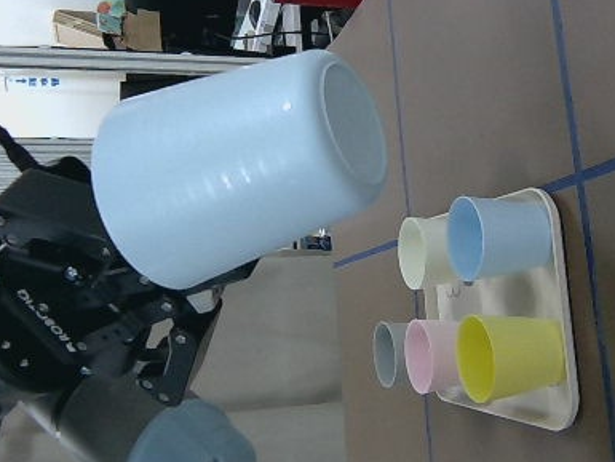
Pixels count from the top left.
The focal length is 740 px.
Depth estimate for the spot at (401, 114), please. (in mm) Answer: 1021 millimeters.
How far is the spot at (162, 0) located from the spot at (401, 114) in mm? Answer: 1299 millimeters.
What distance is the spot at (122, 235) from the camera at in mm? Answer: 269 millimeters.
